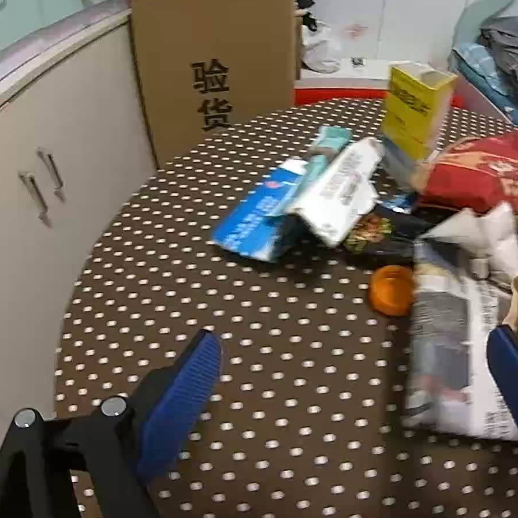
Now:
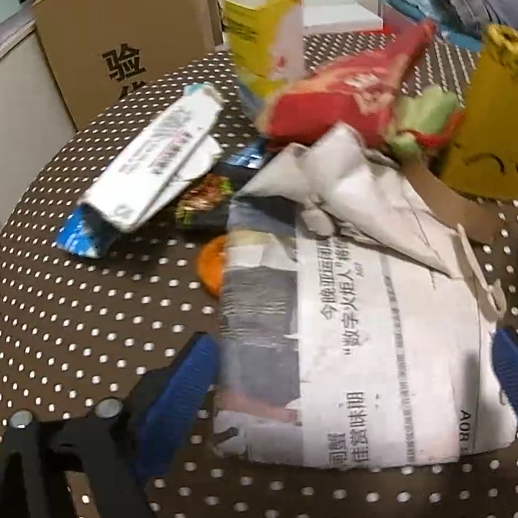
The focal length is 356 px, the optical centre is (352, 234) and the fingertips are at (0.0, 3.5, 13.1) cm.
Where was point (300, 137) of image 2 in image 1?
[457, 201]
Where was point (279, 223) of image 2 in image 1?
[448, 263]
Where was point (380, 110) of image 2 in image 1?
out of view
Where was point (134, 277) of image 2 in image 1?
[297, 285]
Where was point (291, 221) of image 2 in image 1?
[455, 263]
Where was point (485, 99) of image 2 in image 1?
out of view
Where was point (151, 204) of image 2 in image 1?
[344, 228]
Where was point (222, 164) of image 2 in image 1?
[382, 208]
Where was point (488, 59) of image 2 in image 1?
out of view
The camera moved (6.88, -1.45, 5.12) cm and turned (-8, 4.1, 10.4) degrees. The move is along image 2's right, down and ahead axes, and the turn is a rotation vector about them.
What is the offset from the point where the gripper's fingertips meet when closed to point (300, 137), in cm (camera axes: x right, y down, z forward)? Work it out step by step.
In image 1: (457, 201)
Lens distortion: small
Corrected for the turn = (457, 201) rotated by (8, -4.1, -10.4) degrees = (420, 135)
Disparity in x = 420 − 300 = 120 px
Pixels from centre = 420 − 352 = 68 px
Depth = (focal length × move right − pixels from centre × move ahead) / disparity = (356 × 6.88 − 68 × 5.12) / 120 = (2449.28 − 348.16) / 120 = 2101.12 / 120 = 17.5 cm
Right of the camera ≈ -2.7 cm
Down from the camera ≈ -4.9 cm
From the fingertips = (right, down, depth) − fingertips = (-2.7, -4.9, 17.5) − (0.0, 3.5, 13.1) = (-2.7, -8.4, 4.4) cm
Between the fingers? no
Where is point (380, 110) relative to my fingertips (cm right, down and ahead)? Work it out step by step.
In image 1: out of view, so can't triangulate
Depth by eye ≈ 15.5 cm
Right of the camera ≈ 1.3 cm
Down from the camera ≈ -5.7 cm
From the fingertips = (right, down, depth) − fingertips = (1.3, -5.7, 15.5) − (0.0, 3.5, 13.1) = (1.3, -9.2, 2.4) cm
Between the fingers? no
